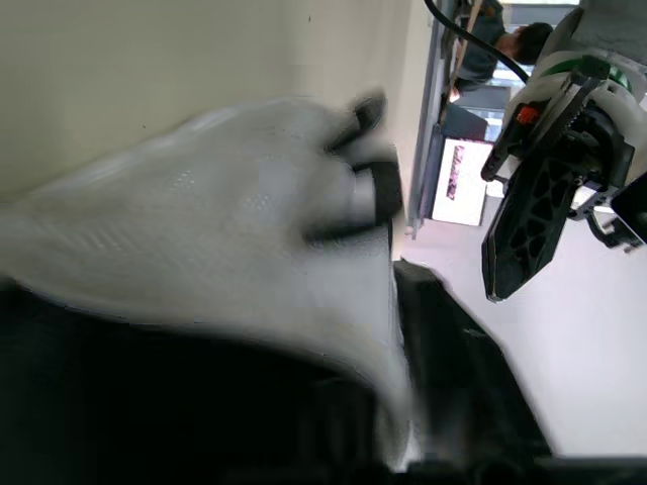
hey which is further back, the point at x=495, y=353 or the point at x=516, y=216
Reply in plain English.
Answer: My answer is the point at x=516, y=216.
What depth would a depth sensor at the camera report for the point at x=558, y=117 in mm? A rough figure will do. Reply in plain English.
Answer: I'd say 174mm.
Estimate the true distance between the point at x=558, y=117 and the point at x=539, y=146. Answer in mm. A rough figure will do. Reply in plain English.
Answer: Estimated: 14mm.
